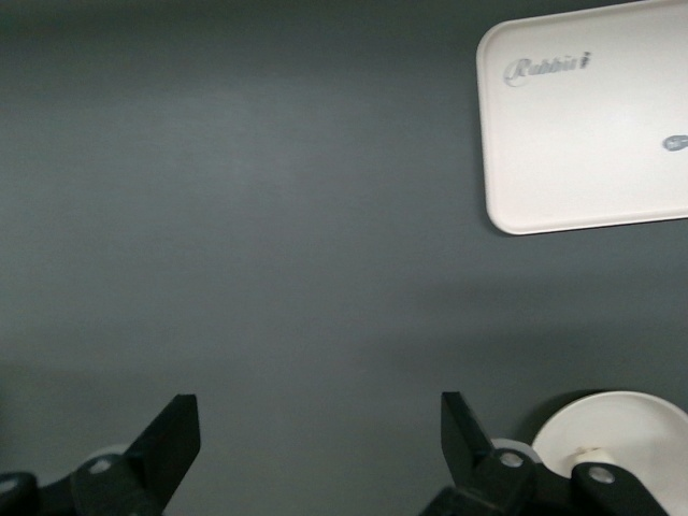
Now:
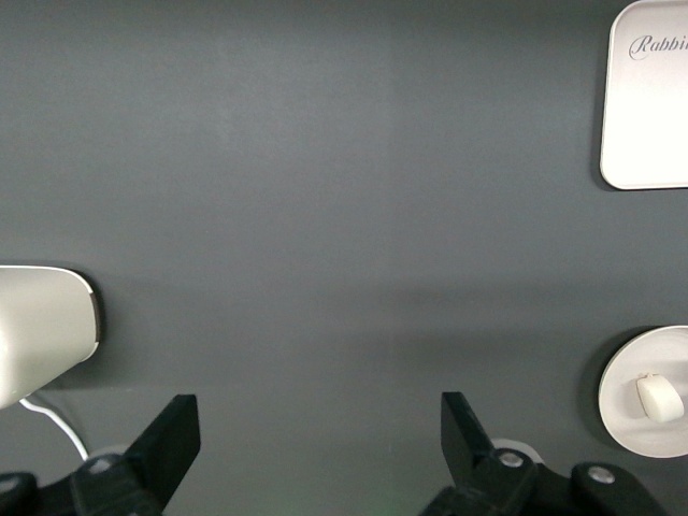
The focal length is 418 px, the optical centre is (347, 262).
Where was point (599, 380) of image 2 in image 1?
hidden
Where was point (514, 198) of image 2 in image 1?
[394, 252]
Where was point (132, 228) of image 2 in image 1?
out of view
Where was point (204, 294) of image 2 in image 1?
[74, 375]
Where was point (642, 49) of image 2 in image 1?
[519, 75]
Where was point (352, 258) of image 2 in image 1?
[222, 330]
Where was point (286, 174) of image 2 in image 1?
[143, 244]
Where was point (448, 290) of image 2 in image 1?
[333, 360]
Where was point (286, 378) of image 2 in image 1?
hidden
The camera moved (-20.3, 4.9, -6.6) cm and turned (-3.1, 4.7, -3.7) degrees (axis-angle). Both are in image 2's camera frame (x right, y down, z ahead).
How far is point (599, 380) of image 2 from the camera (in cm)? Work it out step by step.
Match in image 1: hidden, so can't triangulate
Estimated depth ≈ 59.2 cm
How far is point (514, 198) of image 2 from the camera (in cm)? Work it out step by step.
Match in image 1: (394, 252)
Lens distortion: small
Corrected for the turn = (394, 252) rotated by (3.1, -4.7, 3.7) degrees = (361, 231)
Parallax in x = 361 − 514 = -153 px
Pixels from centre = 361 − 347 = 14 px
Depth = (focal length × move right − pixels from centre × move ahead) / parallax = (418 × (-20.3) − 14 × (-6.6)) / (-153) = (-8485.4 − (-92.4)) / (-153) = -8393 / (-153) = 54.9 cm
